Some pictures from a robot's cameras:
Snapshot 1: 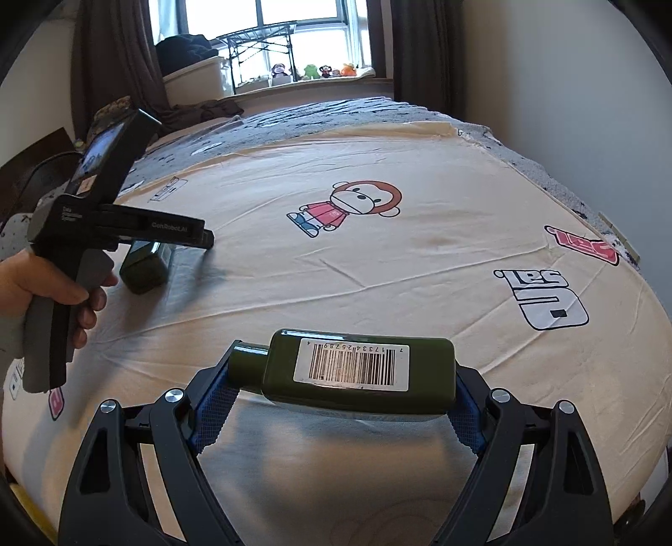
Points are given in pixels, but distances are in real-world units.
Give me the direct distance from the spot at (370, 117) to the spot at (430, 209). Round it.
About 45 cm
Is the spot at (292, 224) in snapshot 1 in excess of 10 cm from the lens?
Yes
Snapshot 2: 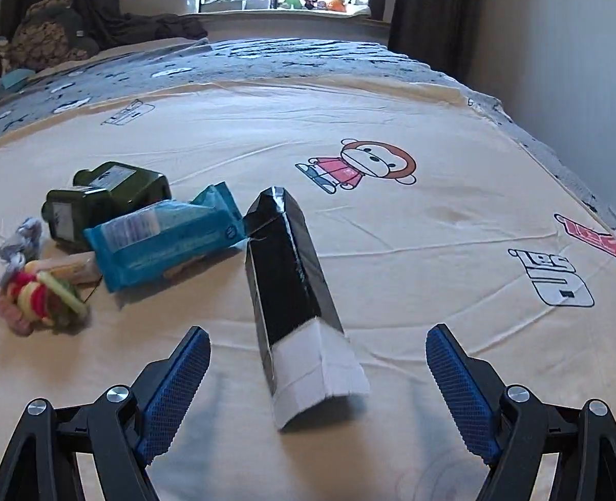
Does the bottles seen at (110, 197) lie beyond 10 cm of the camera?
Yes
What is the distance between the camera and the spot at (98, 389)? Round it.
About 12 cm
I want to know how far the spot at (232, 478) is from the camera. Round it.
About 10 cm
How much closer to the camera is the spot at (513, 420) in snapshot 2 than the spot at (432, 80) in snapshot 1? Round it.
103 cm
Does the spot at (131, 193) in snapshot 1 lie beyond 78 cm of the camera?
No
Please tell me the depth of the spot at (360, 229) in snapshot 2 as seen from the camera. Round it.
About 22 cm
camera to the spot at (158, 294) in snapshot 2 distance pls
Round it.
About 17 cm
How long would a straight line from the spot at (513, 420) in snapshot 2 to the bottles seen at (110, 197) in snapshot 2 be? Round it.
About 24 cm
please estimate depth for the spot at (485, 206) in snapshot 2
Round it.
About 25 cm
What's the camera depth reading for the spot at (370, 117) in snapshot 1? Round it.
About 55 cm
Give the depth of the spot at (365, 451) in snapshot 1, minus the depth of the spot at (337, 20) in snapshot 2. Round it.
-118 cm
